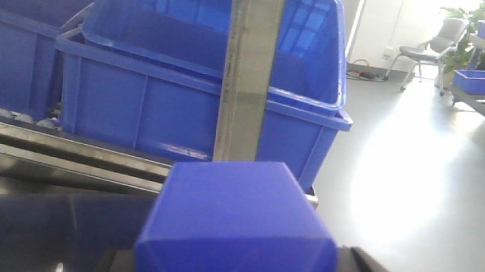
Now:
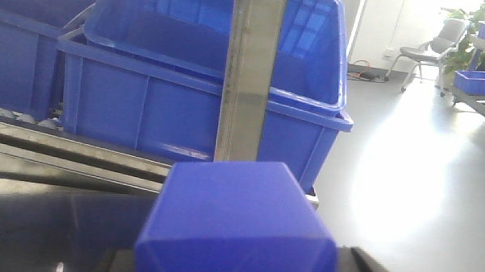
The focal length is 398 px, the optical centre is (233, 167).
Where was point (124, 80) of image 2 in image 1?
[123, 79]
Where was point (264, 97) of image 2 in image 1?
[263, 97]
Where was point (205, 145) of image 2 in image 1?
[204, 144]
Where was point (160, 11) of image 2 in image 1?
[159, 10]
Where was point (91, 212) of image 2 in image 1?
[90, 212]
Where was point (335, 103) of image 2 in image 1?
[334, 102]
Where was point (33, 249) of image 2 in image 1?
[32, 250]
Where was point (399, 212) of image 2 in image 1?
[398, 211]
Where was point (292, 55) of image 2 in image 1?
[291, 55]
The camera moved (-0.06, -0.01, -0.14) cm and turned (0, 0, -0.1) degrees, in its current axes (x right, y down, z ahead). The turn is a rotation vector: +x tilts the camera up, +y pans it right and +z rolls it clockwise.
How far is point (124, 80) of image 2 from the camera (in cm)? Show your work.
In image 1: (123, 79)
Lens distortion: small
With the camera's turn undone = (123, 79) rotated by (0, 0, 0.1) degrees = (123, 79)
Disparity in x = 123 - 124 = -1 px, too small to triangulate
Depth ≈ 61.8 cm
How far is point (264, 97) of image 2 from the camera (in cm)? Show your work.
In image 1: (263, 97)
Lens distortion: small
With the camera's turn undone = (263, 97) rotated by (0, 0, 0.1) degrees = (263, 97)
Disparity in x = 263 - 264 = -1 px, too small to triangulate
Depth ≈ 54.9 cm
